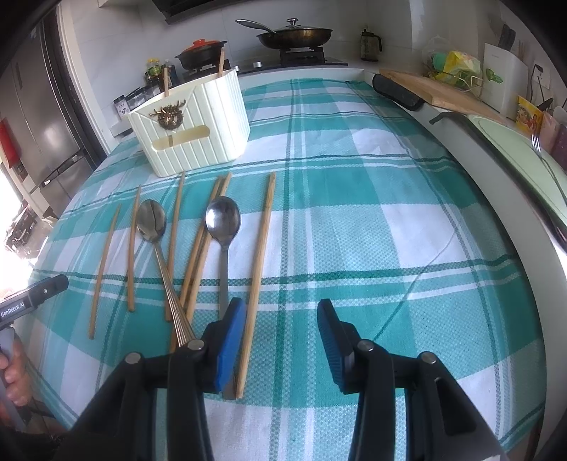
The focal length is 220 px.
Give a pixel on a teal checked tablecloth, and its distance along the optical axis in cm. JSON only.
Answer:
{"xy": [372, 231], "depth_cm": 18.4}

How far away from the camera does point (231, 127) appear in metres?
0.261

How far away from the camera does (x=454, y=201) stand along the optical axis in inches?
7.47

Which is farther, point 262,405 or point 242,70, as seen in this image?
point 242,70

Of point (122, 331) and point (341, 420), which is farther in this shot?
point (122, 331)

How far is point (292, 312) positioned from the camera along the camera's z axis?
0.153 m

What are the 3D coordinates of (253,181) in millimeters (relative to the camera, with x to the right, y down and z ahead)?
(-33, -78, 255)

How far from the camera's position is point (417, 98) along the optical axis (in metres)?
0.266

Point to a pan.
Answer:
(293, 35)

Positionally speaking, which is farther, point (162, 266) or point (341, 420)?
point (162, 266)

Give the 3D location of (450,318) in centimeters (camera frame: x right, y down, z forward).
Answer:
(13.2, 5.6, 12.3)

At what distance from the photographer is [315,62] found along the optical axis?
1.977 ft

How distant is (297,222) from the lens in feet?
0.670

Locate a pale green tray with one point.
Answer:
(521, 152)

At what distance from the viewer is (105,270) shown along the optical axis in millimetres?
204

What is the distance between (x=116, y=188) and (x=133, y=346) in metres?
0.336

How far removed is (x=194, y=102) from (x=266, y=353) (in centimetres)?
28.2

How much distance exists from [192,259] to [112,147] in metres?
0.917

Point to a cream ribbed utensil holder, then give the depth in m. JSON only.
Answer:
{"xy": [191, 128], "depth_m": 0.244}

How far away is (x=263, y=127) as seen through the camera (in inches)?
13.80

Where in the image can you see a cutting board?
(436, 88)

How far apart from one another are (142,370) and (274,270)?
13.0 centimetres
